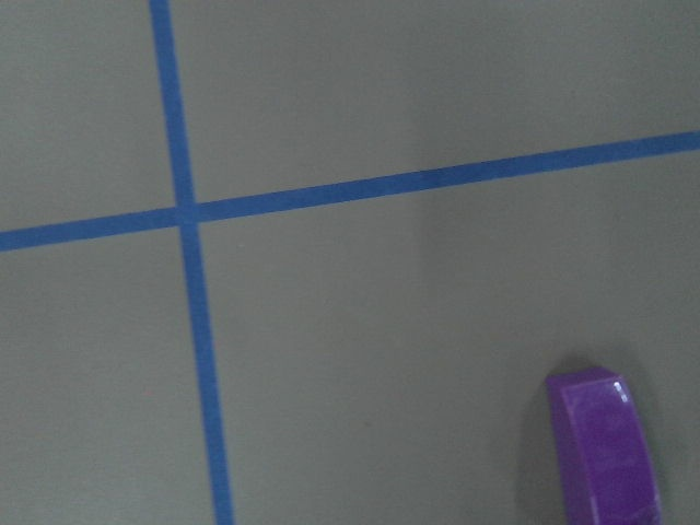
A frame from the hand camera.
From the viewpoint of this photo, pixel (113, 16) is 0.257 meters away.
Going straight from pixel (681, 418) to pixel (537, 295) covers 0.104 meters.
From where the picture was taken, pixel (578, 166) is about 0.266 meters away.
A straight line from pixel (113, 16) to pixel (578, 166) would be 0.251 meters long.
